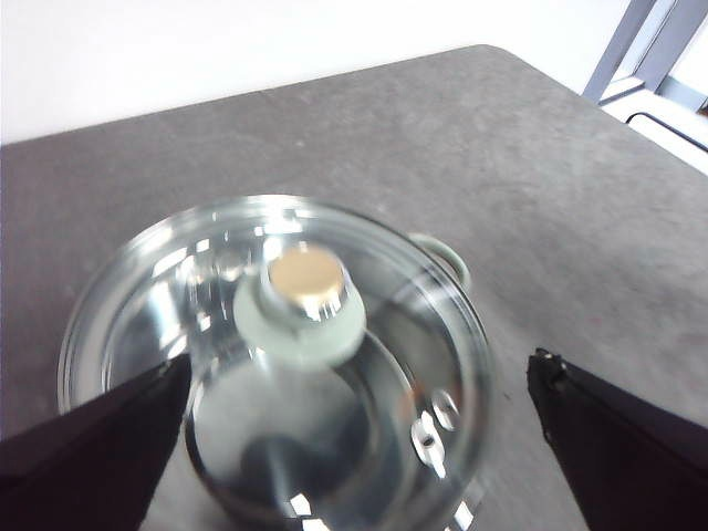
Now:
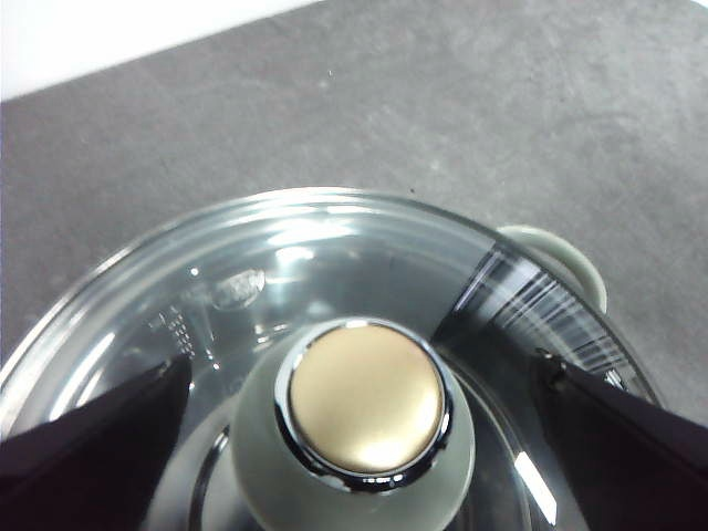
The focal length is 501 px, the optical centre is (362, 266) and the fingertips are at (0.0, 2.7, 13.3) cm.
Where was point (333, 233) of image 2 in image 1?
[298, 230]
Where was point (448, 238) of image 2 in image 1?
[374, 237]
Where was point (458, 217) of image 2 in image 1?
[381, 224]
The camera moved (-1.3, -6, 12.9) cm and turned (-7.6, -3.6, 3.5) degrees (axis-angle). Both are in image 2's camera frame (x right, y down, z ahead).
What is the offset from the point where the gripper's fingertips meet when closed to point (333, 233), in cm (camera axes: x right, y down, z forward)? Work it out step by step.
Same point in image 1: (298, 230)
Lens distortion: small
Without the rotation = (298, 230) rotated by (7.6, 3.6, -3.5) degrees = (325, 166)
Parallax in y = 166 - 233 = -67 px
Pixels from centre = 166 - 266 = -100 px
Depth = (focal length · move down - pixels from centre · move ahead) / parallax = (501 · (-6) - (-100) · 12.9) / (-67) = (-3006 - (-1290)) / (-67) = -1716 / (-67) = 25.6 cm
Right of the camera = (x - centre x) · depth / focal length = (333 - 362) · 25.6 / 501 = -1.5 cm
Down from the camera = (y - centre y) · depth / focal length = (233 - 266) · 25.6 / 501 = -1.7 cm
From the fingertips = (right, down, depth) - fingertips = (-1.5, -1.7, 25.6) - (0.0, 2.7, 13.3) = (-1.5, -4.4, 12.3) cm
Between the fingers? no
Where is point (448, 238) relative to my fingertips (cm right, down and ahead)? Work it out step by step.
Same point in image 1: (374, 237)
Lens distortion: small
Without the rotation = (374, 237) rotated by (7.6, 3.6, -3.5) degrees = (402, 168)
Parallax in y = 168 - 238 = -70 px
Pixels from centre = 168 - 266 = -98 px
Depth = (focal length · move down - pixels from centre · move ahead) / parallax = (501 · (-6) - (-98) · 12.9) / (-70) = (-3006 - (-1264.2)) / (-70) = -1741.8 / (-70) = 24.9 cm
Right of the camera = (x - centre x) · depth / focal length = (448 - 362) · 24.9 / 501 = 4.3 cm
Down from the camera = (y - centre y) · depth / focal length = (238 - 266) · 24.9 / 501 = -1.4 cm
From the fingertips = (right, down, depth) - fingertips = (4.3, -1.4, 24.9) - (0.0, 2.7, 13.3) = (4.3, -4.1, 11.6) cm
Between the fingers? no
